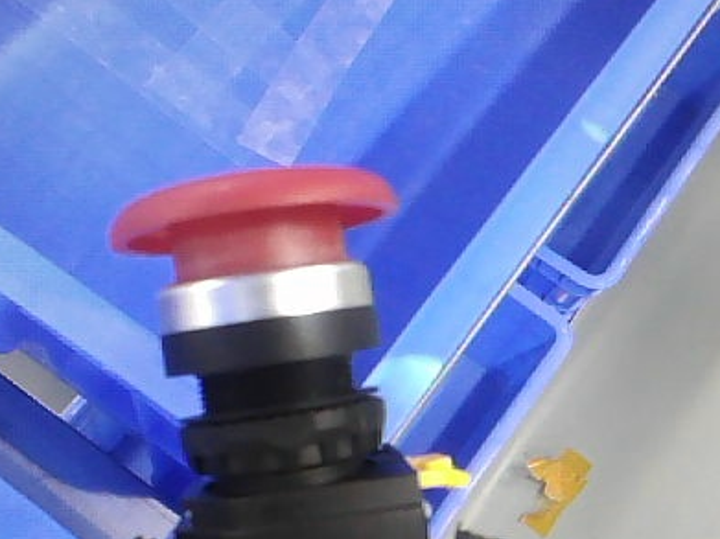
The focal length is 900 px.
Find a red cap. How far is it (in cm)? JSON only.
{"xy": [267, 217], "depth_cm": 10.5}
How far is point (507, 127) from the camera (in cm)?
46.9
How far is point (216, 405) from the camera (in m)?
0.11
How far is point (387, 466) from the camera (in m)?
0.11
